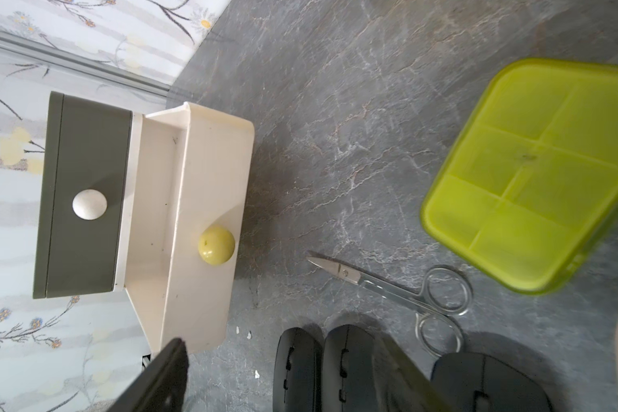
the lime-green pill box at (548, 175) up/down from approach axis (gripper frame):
4.2 cm up
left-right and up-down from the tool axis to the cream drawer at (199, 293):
6.1 cm left and 7.2 cm down
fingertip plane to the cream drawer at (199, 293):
10.1 cm
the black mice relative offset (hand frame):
1.9 cm right, 14.7 cm down and 8.0 cm forward
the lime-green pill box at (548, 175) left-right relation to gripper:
Right
